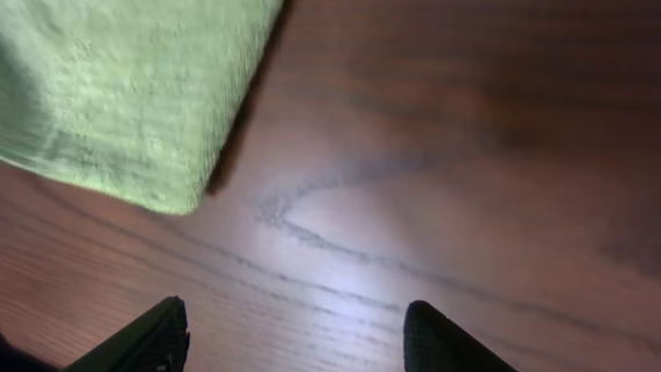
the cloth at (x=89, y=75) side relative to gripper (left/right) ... Left.
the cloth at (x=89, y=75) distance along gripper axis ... 0.131 meters.
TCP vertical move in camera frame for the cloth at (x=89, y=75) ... Up.
